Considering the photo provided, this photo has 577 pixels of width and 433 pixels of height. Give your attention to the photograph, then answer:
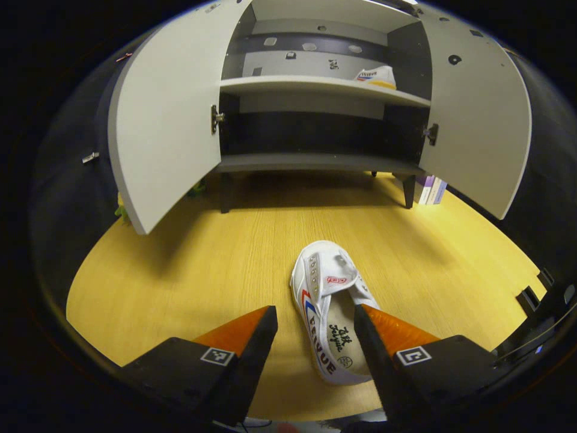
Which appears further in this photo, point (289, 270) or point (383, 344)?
point (289, 270)

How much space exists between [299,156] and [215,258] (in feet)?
0.95

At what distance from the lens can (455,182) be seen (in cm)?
25.7

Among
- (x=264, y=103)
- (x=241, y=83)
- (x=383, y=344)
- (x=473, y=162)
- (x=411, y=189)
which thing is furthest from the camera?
(x=264, y=103)

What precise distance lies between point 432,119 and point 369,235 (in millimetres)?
342

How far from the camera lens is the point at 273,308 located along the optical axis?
0.14 meters

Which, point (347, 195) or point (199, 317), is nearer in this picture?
point (199, 317)

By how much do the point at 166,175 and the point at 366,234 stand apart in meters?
0.36

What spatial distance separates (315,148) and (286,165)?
0.17 meters

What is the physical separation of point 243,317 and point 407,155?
539 mm

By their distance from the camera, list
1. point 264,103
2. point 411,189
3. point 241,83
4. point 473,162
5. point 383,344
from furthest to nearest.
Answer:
point 264,103, point 411,189, point 241,83, point 473,162, point 383,344

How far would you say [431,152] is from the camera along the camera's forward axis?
0.32m

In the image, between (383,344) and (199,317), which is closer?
(383,344)

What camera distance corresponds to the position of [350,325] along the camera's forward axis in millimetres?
181

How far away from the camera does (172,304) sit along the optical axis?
0.736 feet

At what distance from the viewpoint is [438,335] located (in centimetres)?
15.1

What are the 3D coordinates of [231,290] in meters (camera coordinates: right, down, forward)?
(-0.087, 0.122, 0.258)

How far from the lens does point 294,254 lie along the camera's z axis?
12.75 inches

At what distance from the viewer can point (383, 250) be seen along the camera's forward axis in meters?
0.32

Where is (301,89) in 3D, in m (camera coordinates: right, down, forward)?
(0.017, -0.330, 0.350)

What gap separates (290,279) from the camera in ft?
0.90

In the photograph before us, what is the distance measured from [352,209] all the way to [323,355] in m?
0.38

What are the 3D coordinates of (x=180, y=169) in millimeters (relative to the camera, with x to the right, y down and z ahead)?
(-143, -68, 217)
